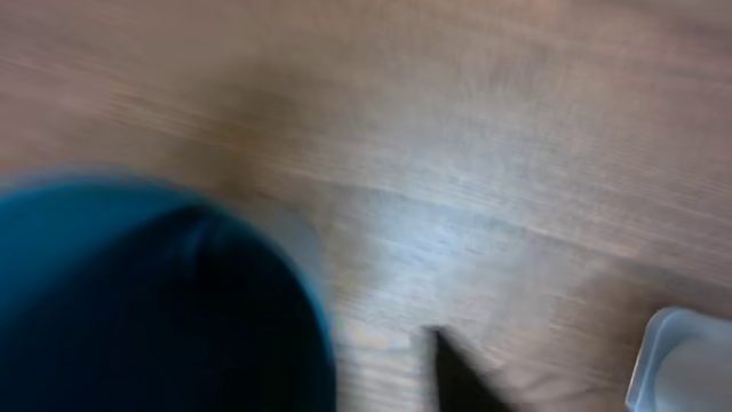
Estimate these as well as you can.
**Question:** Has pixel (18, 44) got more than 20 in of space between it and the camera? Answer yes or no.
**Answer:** No.

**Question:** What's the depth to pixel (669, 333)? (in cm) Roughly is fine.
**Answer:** 25 cm.

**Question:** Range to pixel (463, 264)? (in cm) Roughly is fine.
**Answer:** 25 cm.

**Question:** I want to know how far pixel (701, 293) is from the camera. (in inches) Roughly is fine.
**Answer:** 10 in.

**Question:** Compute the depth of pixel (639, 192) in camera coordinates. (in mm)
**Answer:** 254 mm.

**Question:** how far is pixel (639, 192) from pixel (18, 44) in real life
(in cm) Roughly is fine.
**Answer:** 41 cm.

